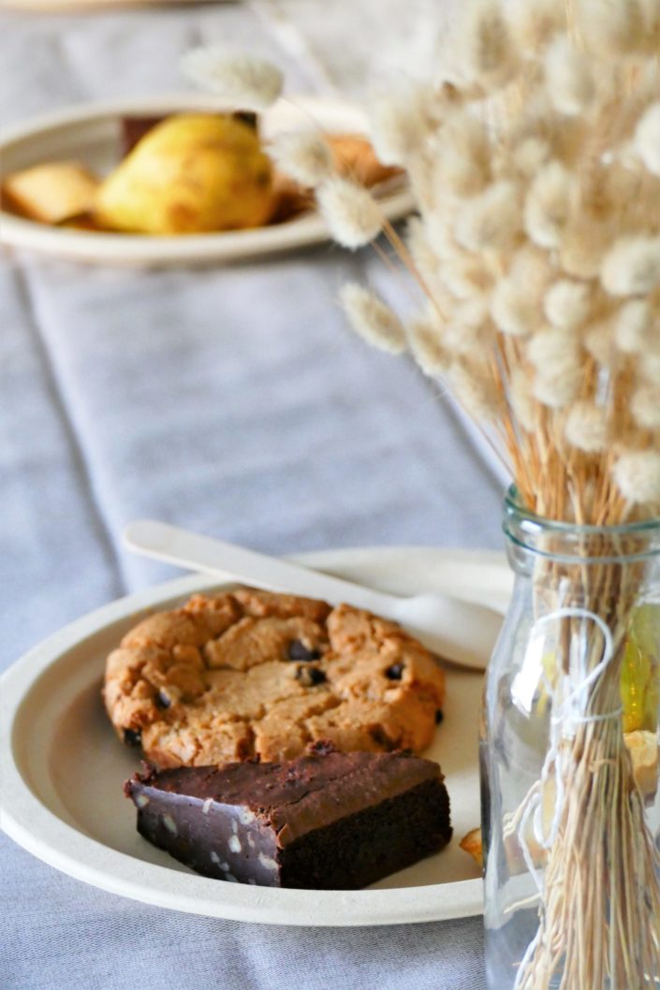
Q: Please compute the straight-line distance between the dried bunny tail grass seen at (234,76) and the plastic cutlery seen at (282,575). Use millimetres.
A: 287 millimetres or so.
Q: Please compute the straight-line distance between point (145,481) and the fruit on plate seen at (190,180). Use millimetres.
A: 249 millimetres or so.
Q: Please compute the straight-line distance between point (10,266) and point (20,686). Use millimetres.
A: 466 millimetres or so.
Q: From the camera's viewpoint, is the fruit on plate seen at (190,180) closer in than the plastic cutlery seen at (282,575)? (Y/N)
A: N
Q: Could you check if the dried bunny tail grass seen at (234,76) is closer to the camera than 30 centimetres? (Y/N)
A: N
